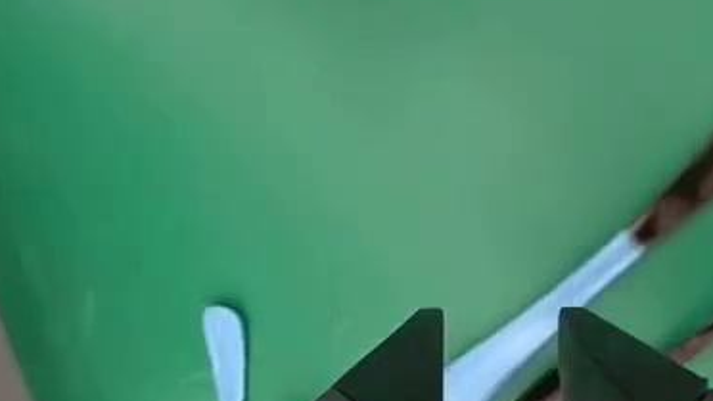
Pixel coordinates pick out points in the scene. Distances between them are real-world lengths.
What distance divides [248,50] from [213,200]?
2.29 inches

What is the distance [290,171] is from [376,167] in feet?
0.12

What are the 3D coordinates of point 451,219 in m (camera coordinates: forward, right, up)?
(0.205, 0.032, -0.006)

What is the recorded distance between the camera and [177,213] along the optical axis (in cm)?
26.0

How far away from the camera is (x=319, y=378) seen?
232 mm

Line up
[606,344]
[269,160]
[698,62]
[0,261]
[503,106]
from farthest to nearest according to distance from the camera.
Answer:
[0,261] → [269,160] → [503,106] → [698,62] → [606,344]

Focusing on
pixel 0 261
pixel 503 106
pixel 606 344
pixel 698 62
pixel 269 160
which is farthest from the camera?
pixel 0 261

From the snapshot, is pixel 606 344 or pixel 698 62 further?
pixel 698 62

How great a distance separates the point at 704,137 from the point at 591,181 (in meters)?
0.04

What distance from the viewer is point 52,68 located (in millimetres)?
288

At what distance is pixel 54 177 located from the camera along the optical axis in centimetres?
29.1

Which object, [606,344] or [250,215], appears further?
[250,215]

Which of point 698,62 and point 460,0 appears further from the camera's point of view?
point 460,0

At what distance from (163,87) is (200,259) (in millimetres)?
69

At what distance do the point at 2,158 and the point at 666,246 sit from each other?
0.28 m

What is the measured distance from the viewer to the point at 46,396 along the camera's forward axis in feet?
0.98

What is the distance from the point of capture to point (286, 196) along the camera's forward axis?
0.771ft

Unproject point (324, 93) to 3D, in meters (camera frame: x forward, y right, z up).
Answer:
(0.226, -0.010, 0.038)

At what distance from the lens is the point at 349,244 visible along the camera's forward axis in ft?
0.73

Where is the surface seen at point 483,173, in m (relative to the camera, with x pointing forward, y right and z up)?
(0.199, 0.042, 0.009)

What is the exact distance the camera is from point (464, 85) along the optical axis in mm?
201

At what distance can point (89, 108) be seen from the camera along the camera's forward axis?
279mm

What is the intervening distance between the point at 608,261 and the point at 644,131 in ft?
0.13
